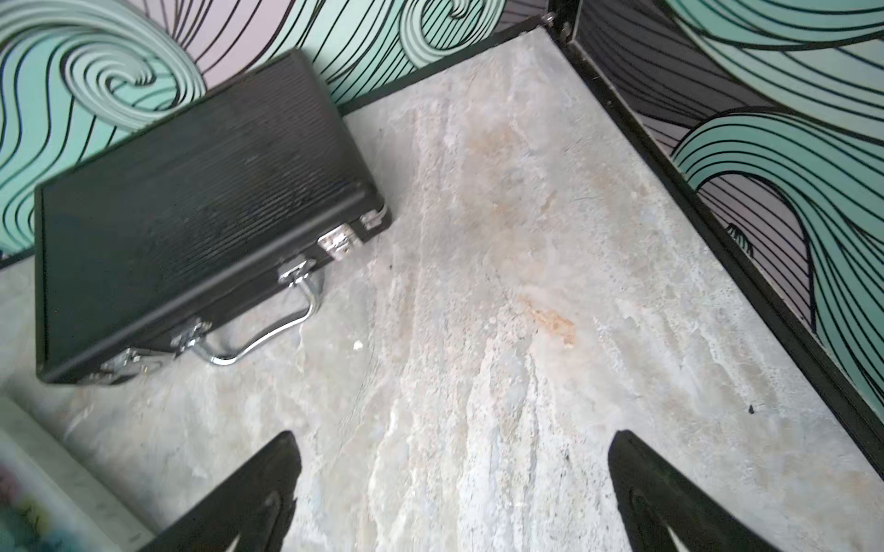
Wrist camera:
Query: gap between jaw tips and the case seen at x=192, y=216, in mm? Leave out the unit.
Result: 305
